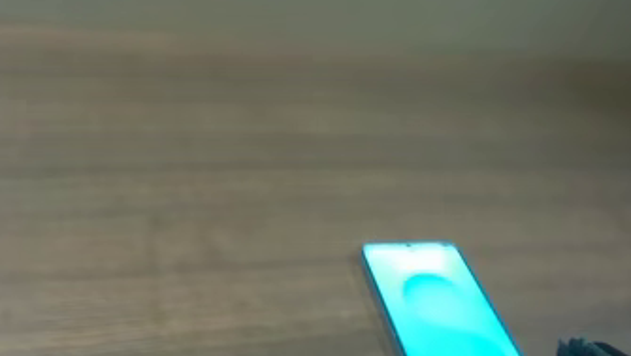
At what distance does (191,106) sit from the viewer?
0.505m

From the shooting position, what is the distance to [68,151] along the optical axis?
1.379ft

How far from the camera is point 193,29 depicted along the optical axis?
2.024 feet

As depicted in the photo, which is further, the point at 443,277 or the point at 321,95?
the point at 321,95

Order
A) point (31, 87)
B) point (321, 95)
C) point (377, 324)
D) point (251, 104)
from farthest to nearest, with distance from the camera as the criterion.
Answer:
point (321, 95) > point (251, 104) > point (31, 87) > point (377, 324)

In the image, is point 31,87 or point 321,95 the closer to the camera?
point 31,87

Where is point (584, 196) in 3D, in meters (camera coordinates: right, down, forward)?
(0.226, 0.015, 0.524)

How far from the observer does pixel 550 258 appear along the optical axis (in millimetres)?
444

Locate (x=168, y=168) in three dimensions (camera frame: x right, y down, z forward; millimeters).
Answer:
(-105, -7, 429)

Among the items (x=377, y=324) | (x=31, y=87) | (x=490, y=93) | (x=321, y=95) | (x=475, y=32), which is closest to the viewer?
(x=377, y=324)

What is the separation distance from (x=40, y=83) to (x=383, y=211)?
0.292 metres

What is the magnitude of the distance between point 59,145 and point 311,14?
0.324 meters

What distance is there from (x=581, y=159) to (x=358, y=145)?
0.223 meters

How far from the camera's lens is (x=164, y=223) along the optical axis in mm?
383

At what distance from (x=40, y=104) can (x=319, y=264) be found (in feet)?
0.829

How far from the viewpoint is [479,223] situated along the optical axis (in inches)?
18.07

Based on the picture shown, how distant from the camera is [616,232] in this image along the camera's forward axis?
49.1cm

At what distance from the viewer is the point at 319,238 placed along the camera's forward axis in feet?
1.327

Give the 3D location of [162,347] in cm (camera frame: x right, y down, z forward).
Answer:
(-7.8, 8.6, 30.9)

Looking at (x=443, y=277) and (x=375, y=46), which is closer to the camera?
(x=443, y=277)

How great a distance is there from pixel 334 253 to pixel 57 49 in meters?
0.324

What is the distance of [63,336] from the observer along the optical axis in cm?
30.1

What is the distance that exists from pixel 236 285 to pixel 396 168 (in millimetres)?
191
